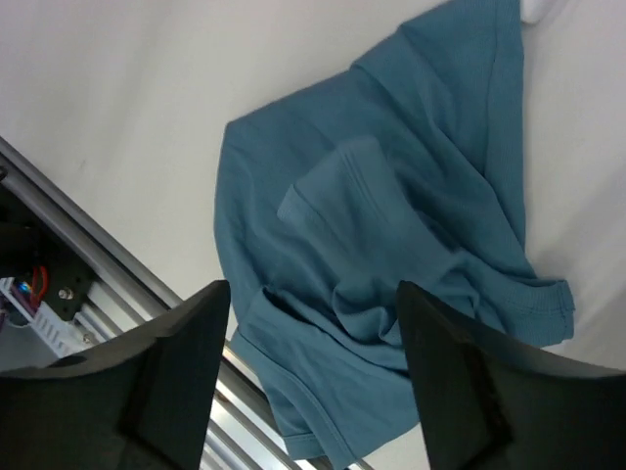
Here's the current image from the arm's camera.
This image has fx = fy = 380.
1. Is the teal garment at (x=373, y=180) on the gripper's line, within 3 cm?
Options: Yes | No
No
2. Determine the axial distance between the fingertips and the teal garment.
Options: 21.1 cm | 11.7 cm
11.7 cm
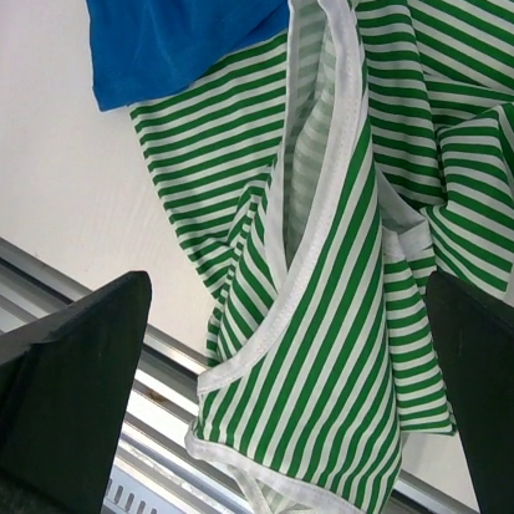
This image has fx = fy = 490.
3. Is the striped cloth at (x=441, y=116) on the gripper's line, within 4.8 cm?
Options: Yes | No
No
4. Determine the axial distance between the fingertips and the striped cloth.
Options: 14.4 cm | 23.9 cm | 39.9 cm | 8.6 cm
14.4 cm
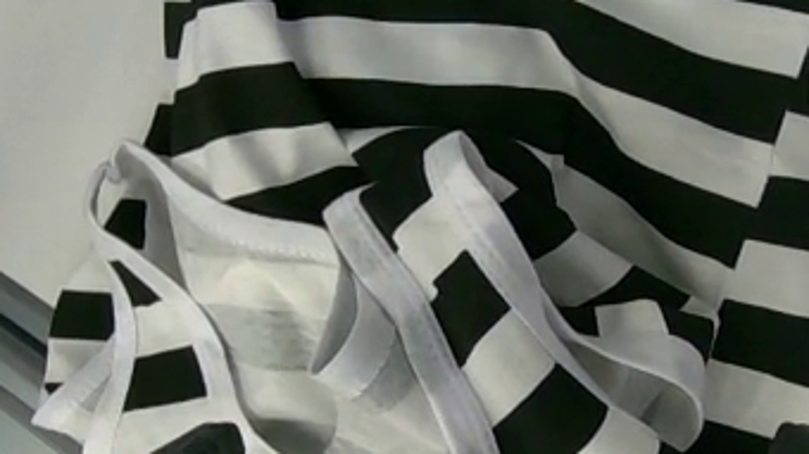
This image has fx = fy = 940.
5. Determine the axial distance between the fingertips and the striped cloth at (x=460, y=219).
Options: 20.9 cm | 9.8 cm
9.8 cm
